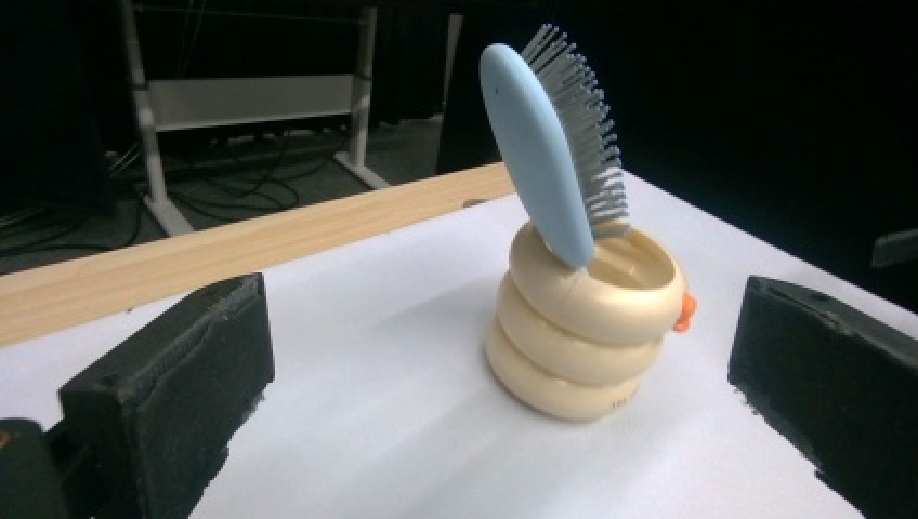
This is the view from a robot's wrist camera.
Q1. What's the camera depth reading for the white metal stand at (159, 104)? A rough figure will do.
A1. 135 centimeters

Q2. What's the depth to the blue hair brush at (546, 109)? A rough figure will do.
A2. 17 centimeters

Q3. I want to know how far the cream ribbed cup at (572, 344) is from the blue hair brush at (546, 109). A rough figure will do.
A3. 13 centimeters

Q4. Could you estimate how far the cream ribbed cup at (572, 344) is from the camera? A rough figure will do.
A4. 25 centimeters

